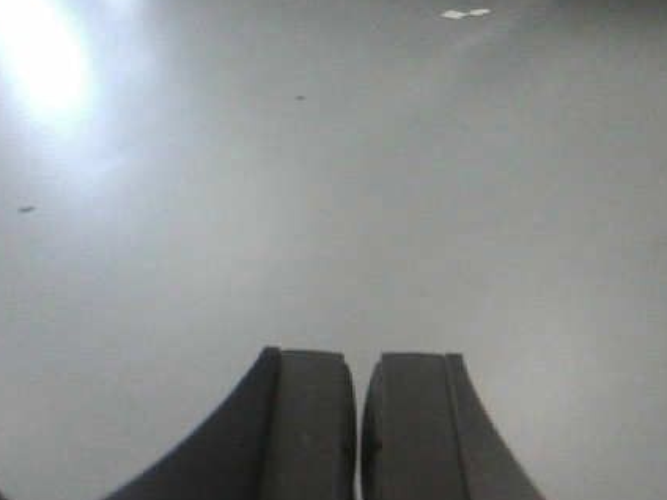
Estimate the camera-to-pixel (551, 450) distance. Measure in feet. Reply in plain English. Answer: 3.8 feet from the camera.
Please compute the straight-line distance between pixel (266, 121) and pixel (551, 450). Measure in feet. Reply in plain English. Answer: Roughly 3.9 feet in a straight line.
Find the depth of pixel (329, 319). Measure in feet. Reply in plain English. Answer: I'd say 4.7 feet.
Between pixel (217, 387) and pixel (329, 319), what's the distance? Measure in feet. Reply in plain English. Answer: The distance is about 0.8 feet.
